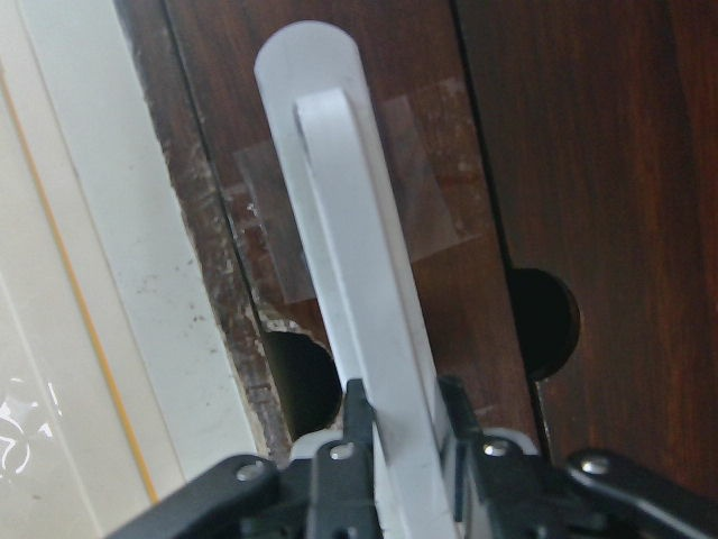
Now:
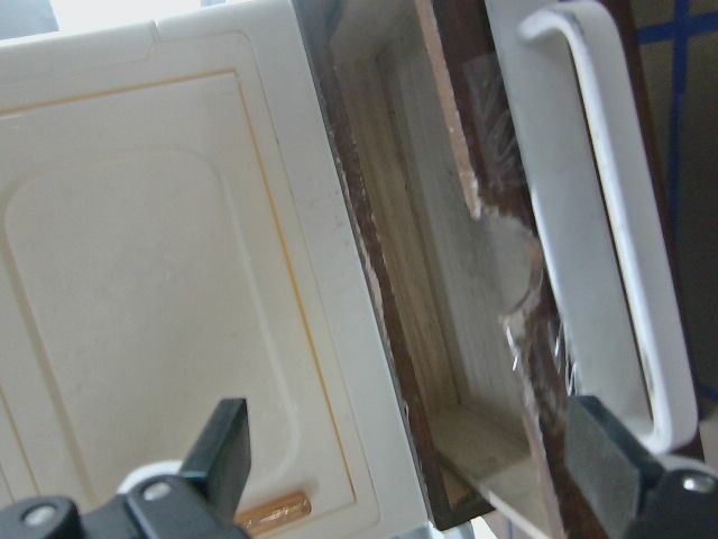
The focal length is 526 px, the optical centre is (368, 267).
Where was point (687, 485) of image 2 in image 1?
on the gripper
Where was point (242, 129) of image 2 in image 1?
[14, 164]
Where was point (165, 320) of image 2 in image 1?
out of view
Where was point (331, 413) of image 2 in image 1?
out of view
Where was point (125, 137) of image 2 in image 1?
out of view
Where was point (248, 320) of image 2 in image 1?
[57, 475]
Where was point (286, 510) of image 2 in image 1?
out of view
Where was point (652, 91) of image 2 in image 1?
out of view
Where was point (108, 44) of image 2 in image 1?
out of view
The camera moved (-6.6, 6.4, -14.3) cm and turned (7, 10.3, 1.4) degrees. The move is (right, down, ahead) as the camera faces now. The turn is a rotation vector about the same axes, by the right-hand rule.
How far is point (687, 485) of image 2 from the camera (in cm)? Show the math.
Same point in image 1: it moves with the camera, so can't triangulate
Estimated depth: about 9.5 cm
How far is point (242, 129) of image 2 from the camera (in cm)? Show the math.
Same point in image 1: (14, 164)
Lens distortion: small
With the camera's turn undone = (14, 164) rotated by (-7, -10.3, -1.4) degrees = (-138, 230)
Parallax in x = -138 - 242 = -380 px
Pixels from centre = -138 - 368 = -506 px
Depth = (focal length * move right - pixels from centre * move ahead) / parallax = (526 * (-6.6) - (-506) * (-14.3)) / (-380) = (-3471.6 - 7235.8) / (-380) = -10707.4 / (-380) = 28.2 cm
